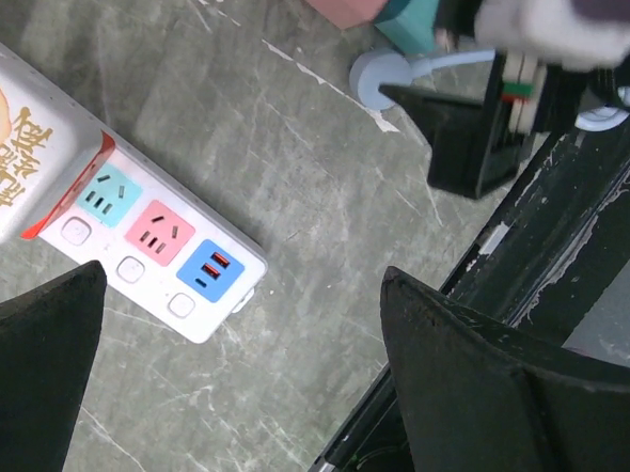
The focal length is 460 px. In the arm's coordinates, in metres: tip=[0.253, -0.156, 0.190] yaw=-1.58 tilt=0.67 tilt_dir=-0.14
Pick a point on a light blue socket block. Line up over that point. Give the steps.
Light blue socket block: pixel (405, 26)
Going straight down, the gripper lands at: (225, 186)
Offset right in the image ≈ 0.103 m
Offset up in the image ≈ 0.102 m
Image right, in the arm's axes = (cos(yaw), sin(yaw)) = (cos(-1.58), sin(-1.58)) = (-0.009, -1.000)
Image up, in the arm's axes = (-sin(yaw), cos(yaw)) = (1.000, -0.009)
Move = offset right × image right + offset up × image up = 0.103 × (-0.009, -1.000) + 0.102 × (1.000, -0.009) = (0.101, -0.104) m
Goal = tip + move = (0.253, -0.156) + (0.101, -0.104) = (0.354, -0.260) m
Distance to move = √(0.101² + (-0.104)²) = 0.145 m
Lined up before the move (within 0.02 m)? 0.145 ≥ 0.02, so no
